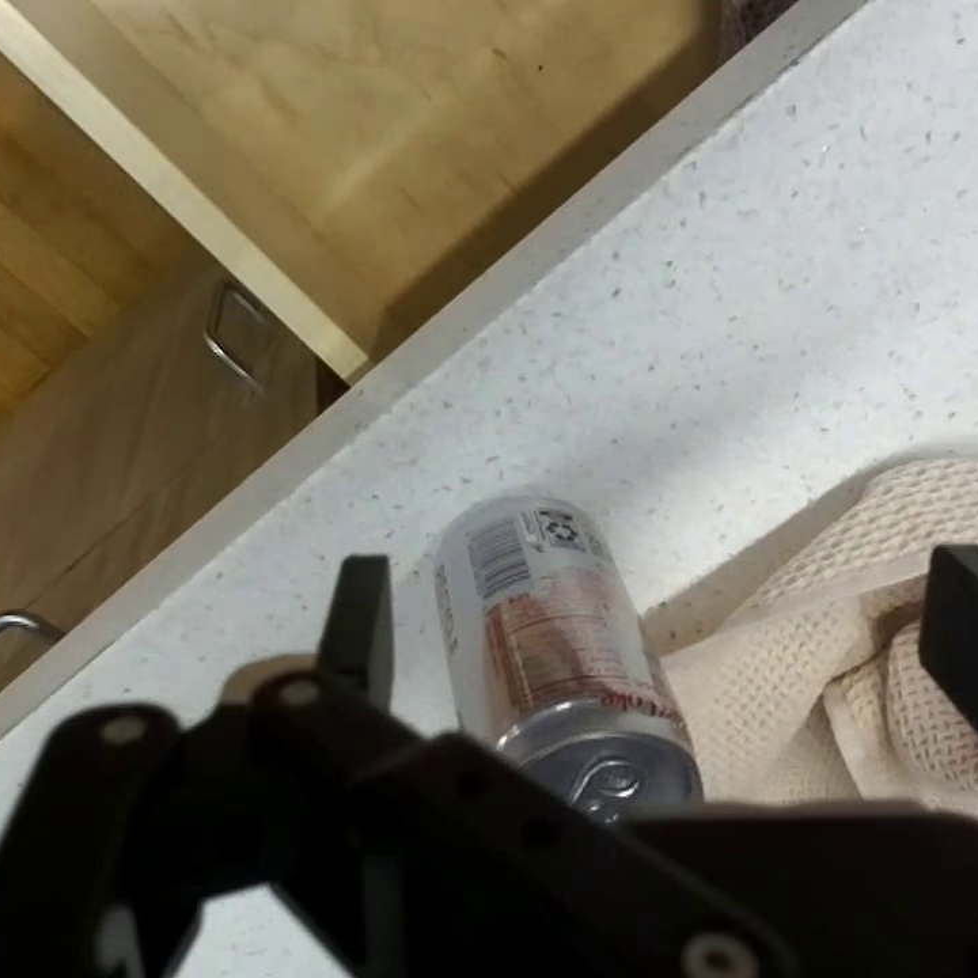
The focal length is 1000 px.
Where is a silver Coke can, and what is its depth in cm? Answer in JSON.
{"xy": [558, 640], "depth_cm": 24.5}
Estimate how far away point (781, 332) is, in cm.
29.0
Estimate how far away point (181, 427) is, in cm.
54.6
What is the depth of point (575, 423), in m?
0.292
